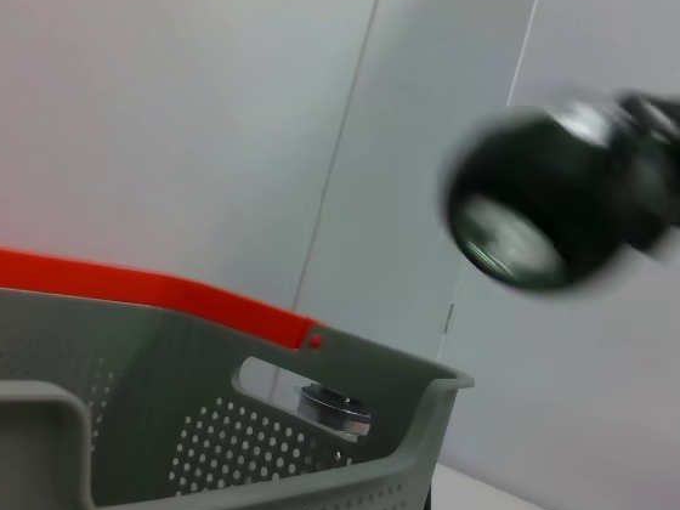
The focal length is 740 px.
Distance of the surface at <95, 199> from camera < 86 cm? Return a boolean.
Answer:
True
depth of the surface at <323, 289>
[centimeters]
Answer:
Around 73.6 cm.
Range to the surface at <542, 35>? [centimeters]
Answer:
96.0 cm.
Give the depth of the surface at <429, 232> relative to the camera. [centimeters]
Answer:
I'd estimate 90.1 cm.
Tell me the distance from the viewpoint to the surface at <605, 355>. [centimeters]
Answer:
The surface at <605, 355> sits about 89.7 cm away.
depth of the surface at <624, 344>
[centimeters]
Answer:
Maybe 88.8 cm.
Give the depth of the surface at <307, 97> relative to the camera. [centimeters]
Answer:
Depth: 65.2 cm.
